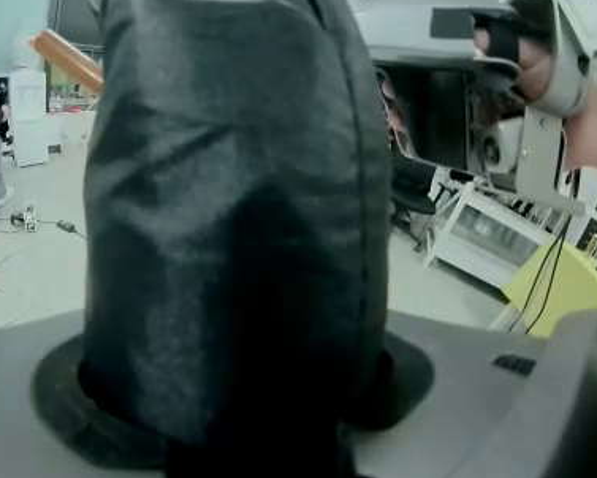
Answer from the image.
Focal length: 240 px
[request] distance camera pixel (152, 184)
(in mm) Use a full sentence.
[reply] Measured from the camera, pixel (152, 184) is 66 millimeters away.
[request] What's the depth of pixel (155, 326) in this frame, in mm? Use a full sentence.
[reply] Seen from the camera, pixel (155, 326) lies at a depth of 76 millimeters.
[request] How much distance separates the camera from pixel (409, 200), in mm? Use a full sentence.
[reply] The camera sees pixel (409, 200) at a depth of 1984 millimeters.
[request] pixel (155, 309) vs pixel (56, 182), which is further away
Use a full sentence.
[reply] Of pixel (155, 309) and pixel (56, 182), the one sitting further away is pixel (56, 182).
[request] I need the actual distance from pixel (409, 200) to pixel (155, 326), not the on-screen one. (in mm) Use a full sentence.
[reply] Pixel (409, 200) and pixel (155, 326) sit about 2166 millimeters from each other.
[request] Order pixel (46, 152) and pixel (222, 182) by distance to the camera: which is closest? Use a full sentence.
[reply] In this photo, of pixel (46, 152) and pixel (222, 182), the one closer to the camera is pixel (222, 182).
[request] Can you estimate how far pixel (152, 184) is from pixel (155, 309), in mm? Use a full sentence.
[reply] The real-world distance between pixel (155, 309) and pixel (152, 184) is approximately 44 millimeters.
